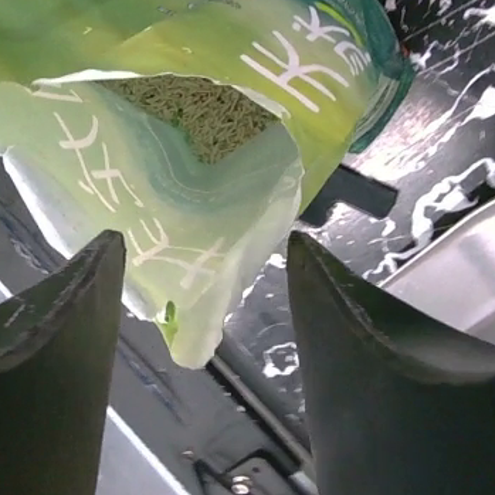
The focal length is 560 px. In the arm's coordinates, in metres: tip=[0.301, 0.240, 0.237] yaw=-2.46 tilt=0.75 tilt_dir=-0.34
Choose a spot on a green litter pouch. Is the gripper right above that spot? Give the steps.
Green litter pouch: pixel (4, 9)
Going straight down, the gripper lands at: (216, 240)
Gap right in the picture ≈ -0.077 m
Gap up in the picture ≈ 0.064 m
Picture right, in the arm's axes = (cos(yaw), sin(yaw)) = (cos(-2.46), sin(-2.46)) = (-0.777, -0.630)
Picture up, in the arm's axes = (-sin(yaw), cos(yaw)) = (0.630, -0.777)
Move = gap right × picture right + gap up × picture up = -0.077 × (-0.777, -0.630) + 0.064 × (0.630, -0.777) = (0.100, -0.001) m
Target = tip + move = (0.301, 0.240) + (0.100, -0.001) = (0.401, 0.239) m
Length of the move = √(0.100² + (-0.001)²) = 0.100 m
Lined up (within 0.02 m)? 0.100 ≥ 0.02, so no
